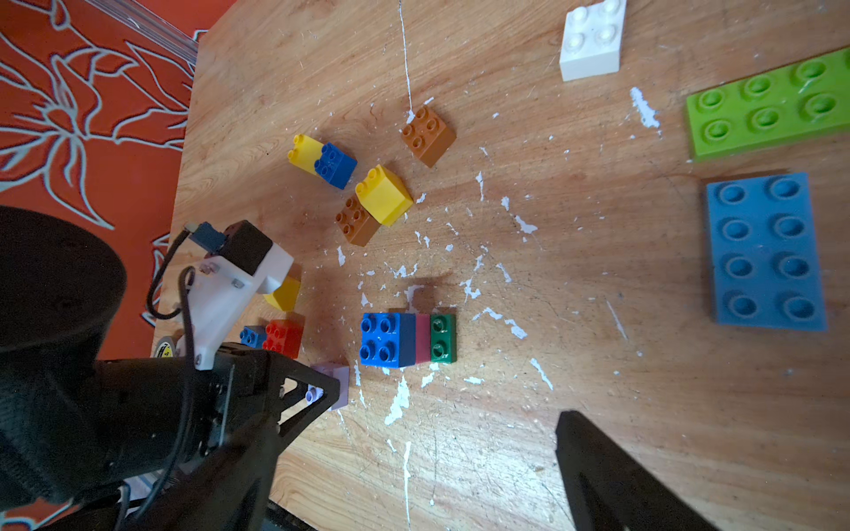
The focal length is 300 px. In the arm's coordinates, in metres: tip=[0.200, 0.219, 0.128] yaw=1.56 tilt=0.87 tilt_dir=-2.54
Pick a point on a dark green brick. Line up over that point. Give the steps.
Dark green brick: at (444, 336)
Where the gripper would land: (520, 379)
Offset right in the picture ~ -0.049 m
Offset up in the picture ~ 0.023 m
Picture right, in the arm's axes = (cos(yaw), sin(yaw)) = (cos(1.56), sin(1.56)) = (0.011, 1.000)
Picture up, in the arm's axes = (-sin(yaw), cos(yaw)) = (-1.000, 0.011)
Move = offset right * picture right + offset up * picture up = -0.049 * (0.011, 1.000) + 0.023 * (-1.000, 0.011) = (-0.024, -0.049) m
Target = tip + move = (0.200, 0.219) + (-0.024, -0.049) = (0.176, 0.170) m
Distance to move = sqrt((-0.024)**2 + (-0.049)**2) = 0.055 m
Lined up already (within 0.02 m)? 0.055 >= 0.02, so no
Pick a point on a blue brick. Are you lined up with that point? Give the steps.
Blue brick: at (766, 268)
Where the gripper would land: (520, 379)
Offset right in the picture ~ 0.112 m
Offset up in the picture ~ 0.054 m
Picture right, in the arm's axes = (cos(yaw), sin(yaw)) = (cos(1.56), sin(1.56)) = (0.011, 1.000)
Picture up, in the arm's axes = (-sin(yaw), cos(yaw)) = (-1.000, 0.011)
Move = offset right * picture right + offset up * picture up = 0.112 * (0.011, 1.000) + 0.054 * (-1.000, 0.011) = (-0.053, 0.113) m
Target = tip + move = (0.200, 0.219) + (-0.053, 0.113) = (0.147, 0.332) m
Distance to move = sqrt((-0.053)**2 + 0.113**2) = 0.125 m
Lined up (within 0.02 m)? 0.125 >= 0.02, so no
